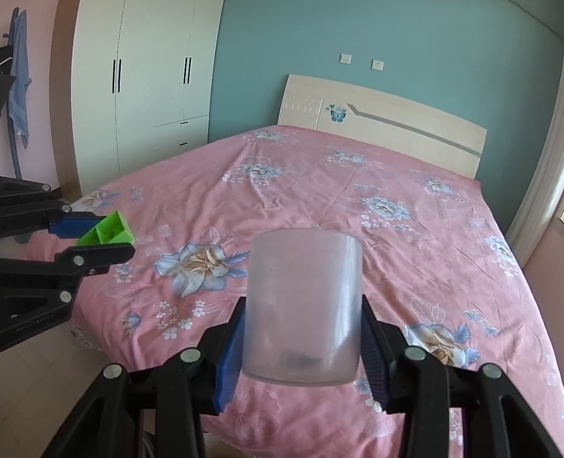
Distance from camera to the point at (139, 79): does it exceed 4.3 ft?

Yep.

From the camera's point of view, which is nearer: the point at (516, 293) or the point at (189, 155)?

The point at (516, 293).

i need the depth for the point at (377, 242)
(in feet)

2.8 ft.

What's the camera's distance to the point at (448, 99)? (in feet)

5.5 ft.

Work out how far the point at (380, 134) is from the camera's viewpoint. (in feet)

6.6 ft.

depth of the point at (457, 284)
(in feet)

2.3 ft.

